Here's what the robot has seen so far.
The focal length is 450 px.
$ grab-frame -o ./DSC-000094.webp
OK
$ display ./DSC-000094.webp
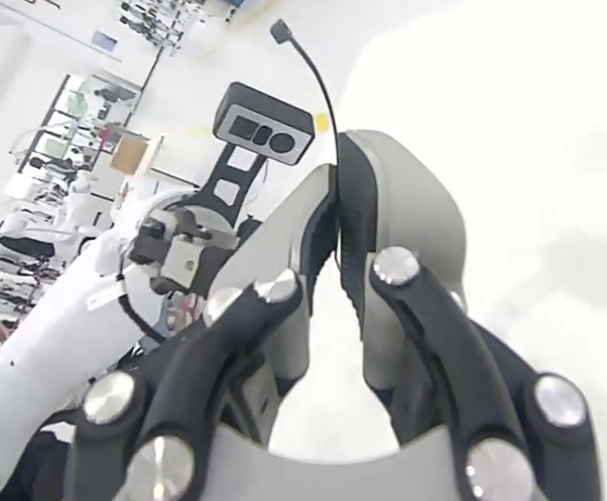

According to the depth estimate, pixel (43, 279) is 10.1 feet from the camera.
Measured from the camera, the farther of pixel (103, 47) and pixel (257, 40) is pixel (103, 47).
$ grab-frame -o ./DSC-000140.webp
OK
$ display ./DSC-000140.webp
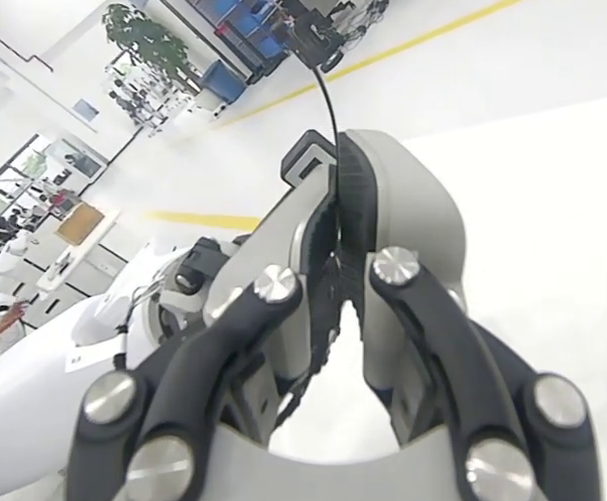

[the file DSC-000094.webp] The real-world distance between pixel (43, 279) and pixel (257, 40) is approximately 8.4 feet.
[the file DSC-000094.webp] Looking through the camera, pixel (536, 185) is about 1.2 feet away.
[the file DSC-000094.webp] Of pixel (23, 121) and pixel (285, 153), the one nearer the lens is pixel (285, 153).
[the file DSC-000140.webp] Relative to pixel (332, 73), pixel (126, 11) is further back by 4.9 feet.
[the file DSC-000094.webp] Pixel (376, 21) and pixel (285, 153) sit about 7.4 feet from each other.
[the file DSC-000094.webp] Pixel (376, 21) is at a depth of 7.3 feet.
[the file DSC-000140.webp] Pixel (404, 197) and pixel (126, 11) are 20.2 feet apart.
